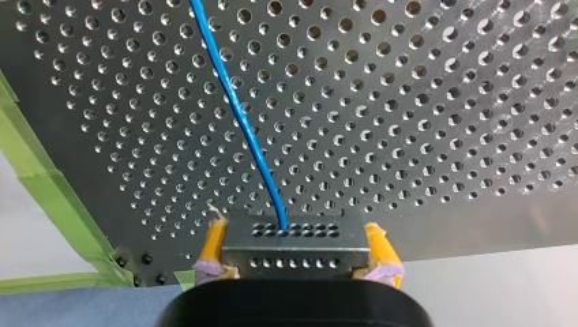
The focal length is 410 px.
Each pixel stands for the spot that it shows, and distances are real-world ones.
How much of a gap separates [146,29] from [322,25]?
11.4 cm

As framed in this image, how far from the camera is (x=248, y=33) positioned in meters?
0.264

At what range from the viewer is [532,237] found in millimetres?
340

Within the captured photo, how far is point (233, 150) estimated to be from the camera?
31.9 centimetres

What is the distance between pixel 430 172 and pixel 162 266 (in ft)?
0.888

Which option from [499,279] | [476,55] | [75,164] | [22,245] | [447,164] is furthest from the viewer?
[22,245]

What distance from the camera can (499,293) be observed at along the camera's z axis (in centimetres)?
38.5

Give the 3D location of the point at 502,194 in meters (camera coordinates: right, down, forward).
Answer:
(0.163, 0.015, 0.318)

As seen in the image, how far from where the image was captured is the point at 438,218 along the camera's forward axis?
0.339 meters

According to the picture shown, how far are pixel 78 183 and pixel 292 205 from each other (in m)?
0.186

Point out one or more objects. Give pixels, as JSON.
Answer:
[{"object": "connector", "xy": [296, 239]}, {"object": "cable", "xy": [239, 115]}]

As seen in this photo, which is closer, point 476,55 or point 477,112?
point 476,55

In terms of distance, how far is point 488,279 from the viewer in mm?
376

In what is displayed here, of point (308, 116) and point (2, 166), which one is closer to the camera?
point (308, 116)

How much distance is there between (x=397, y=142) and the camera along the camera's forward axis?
30.0 centimetres

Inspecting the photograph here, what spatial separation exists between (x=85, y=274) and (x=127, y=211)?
12.9 centimetres

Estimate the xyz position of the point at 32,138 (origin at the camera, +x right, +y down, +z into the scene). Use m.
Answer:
(-0.209, -0.030, 0.332)

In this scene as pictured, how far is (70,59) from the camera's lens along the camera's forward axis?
287 millimetres
